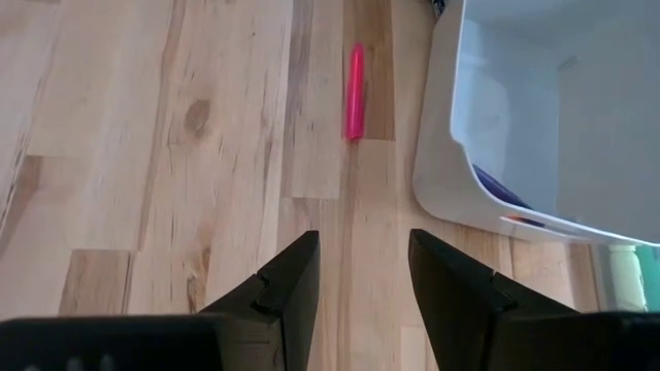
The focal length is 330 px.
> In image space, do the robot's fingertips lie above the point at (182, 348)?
yes
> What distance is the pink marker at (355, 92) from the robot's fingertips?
approximately 18.4 cm
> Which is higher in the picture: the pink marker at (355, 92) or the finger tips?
the pink marker at (355, 92)
